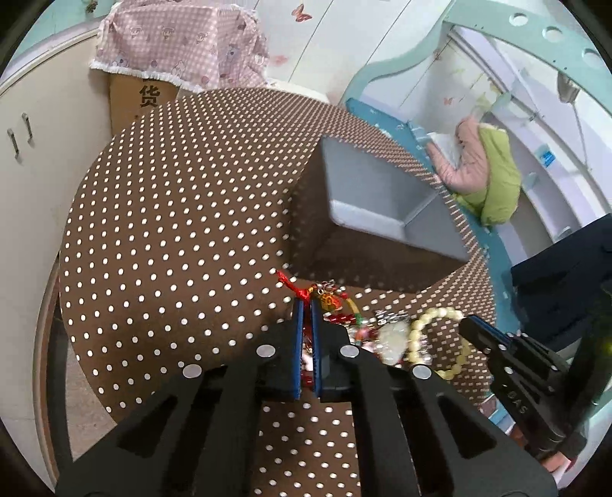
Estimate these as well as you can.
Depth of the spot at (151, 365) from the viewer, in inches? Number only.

4.1

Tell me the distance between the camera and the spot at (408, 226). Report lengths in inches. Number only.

10.2

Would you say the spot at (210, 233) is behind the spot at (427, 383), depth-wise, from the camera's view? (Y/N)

Y

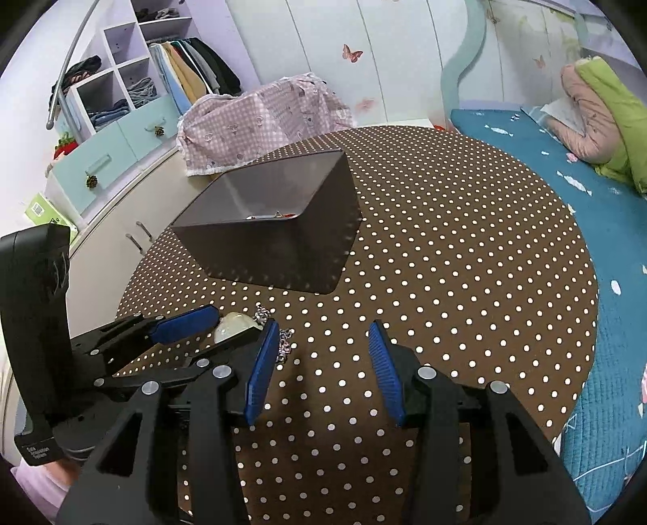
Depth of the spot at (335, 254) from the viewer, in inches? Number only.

7.0

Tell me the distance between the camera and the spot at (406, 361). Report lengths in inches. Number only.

3.3

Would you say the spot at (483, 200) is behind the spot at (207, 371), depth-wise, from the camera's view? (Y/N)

Y

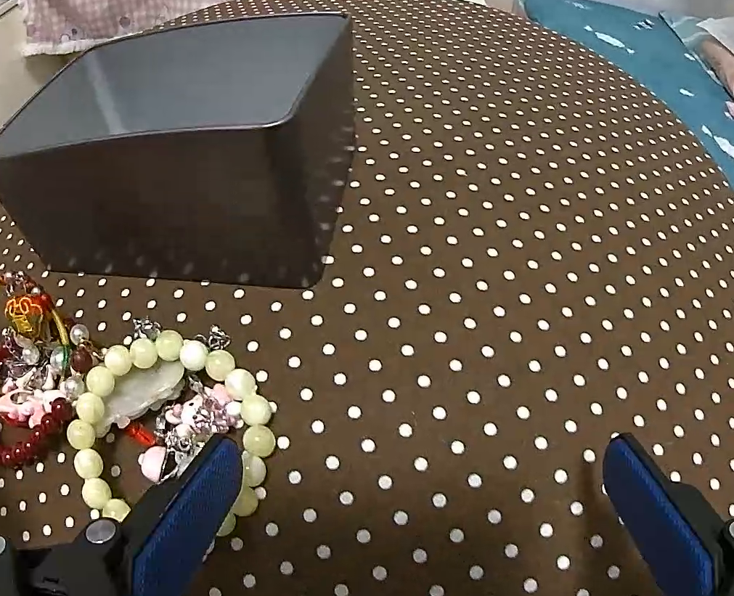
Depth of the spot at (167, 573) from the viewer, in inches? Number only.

2.7

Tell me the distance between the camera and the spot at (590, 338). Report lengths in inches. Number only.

5.8

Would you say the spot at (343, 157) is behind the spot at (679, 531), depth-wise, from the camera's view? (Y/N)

Y

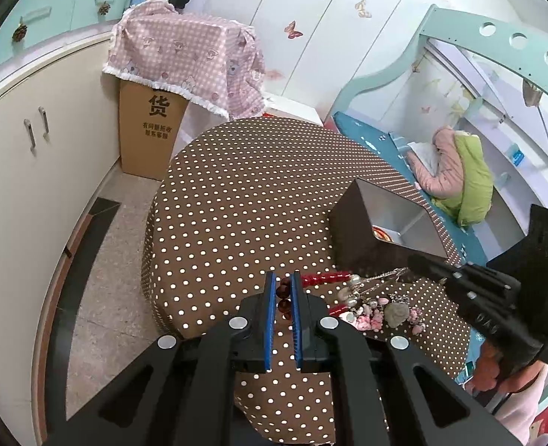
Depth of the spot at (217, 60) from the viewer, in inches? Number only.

26.2

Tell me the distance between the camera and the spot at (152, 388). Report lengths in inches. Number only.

1.7

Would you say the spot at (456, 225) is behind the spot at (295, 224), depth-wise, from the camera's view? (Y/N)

Y

